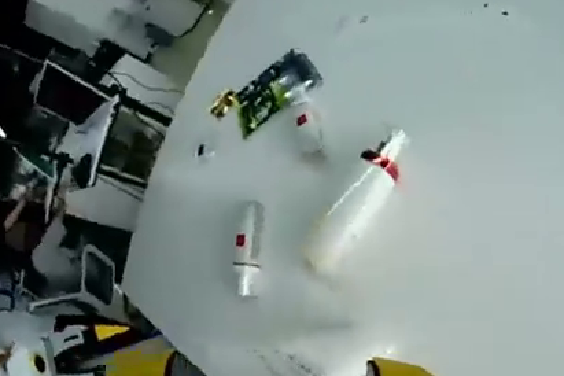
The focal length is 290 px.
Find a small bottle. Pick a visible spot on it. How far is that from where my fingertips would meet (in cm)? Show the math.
Where the fingertips would meet: pixel (293, 344), depth ≈ 12.8 cm
Small bottle: pixel (350, 217), depth ≈ 26.2 cm
Forward = object depth - fingertip depth = 26.2 - 12.8 = 13.4 cm
Right of the fingertips ≈ 6.4 cm
Down from the fingertips ≈ -6.3 cm
Distance = sqrt(forward^2 + right^2 + down^2) = sqrt(13.4^2 + 6.4^2 + (-6.3)^2) = 16.1 cm
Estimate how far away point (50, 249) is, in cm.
140.3
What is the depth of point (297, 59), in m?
0.42
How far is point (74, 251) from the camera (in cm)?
154.2
